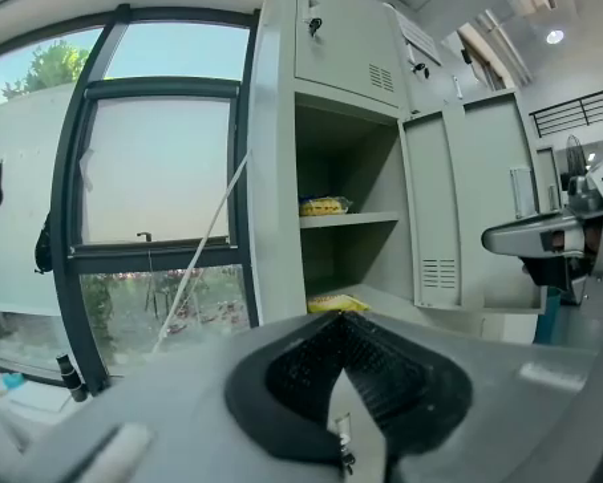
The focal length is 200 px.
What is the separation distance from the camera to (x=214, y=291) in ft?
4.215

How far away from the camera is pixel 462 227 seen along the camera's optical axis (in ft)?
0.957

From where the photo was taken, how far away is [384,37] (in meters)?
0.331

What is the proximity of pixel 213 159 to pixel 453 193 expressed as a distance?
3.201ft

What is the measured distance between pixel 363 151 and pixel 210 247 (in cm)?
73.3

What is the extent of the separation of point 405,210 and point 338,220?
0.539ft

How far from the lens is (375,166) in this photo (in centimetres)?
47.8

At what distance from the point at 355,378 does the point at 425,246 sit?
35.0 cm

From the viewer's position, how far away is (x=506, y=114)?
19.4 centimetres

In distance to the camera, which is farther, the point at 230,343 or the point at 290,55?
the point at 290,55

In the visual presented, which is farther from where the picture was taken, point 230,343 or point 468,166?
point 468,166

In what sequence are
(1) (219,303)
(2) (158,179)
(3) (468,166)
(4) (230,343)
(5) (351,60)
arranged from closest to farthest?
(4) (230,343) < (3) (468,166) < (5) (351,60) < (2) (158,179) < (1) (219,303)

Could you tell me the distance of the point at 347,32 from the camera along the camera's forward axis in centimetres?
29.8

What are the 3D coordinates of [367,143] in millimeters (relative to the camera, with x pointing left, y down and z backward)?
(-178, -271, -493)

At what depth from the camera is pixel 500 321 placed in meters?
0.562

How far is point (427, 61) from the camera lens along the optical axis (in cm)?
38.1

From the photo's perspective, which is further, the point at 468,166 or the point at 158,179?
the point at 158,179

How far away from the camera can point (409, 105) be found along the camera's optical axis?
359 millimetres

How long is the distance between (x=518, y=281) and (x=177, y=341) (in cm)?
159.2

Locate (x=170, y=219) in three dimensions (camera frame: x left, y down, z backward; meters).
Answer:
(0.593, -0.083, -0.852)

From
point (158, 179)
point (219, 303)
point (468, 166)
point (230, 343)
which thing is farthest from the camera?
point (219, 303)

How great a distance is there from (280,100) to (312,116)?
0.333 ft

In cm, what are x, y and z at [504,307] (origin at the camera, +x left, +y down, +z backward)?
(-35.2, 13.6, -24.8)
